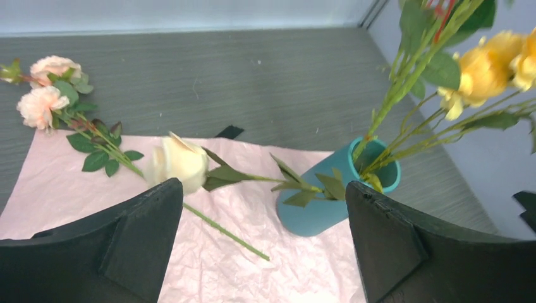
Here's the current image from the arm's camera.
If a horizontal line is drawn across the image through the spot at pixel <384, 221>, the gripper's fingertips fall above it.
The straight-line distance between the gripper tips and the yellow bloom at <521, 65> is 0.238 m.
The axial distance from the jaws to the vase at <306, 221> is 0.107 m.
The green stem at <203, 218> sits 0.318 m from the gripper's fingertips.
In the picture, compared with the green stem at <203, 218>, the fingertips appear higher.
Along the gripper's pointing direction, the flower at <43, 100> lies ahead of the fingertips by 0.241 m.
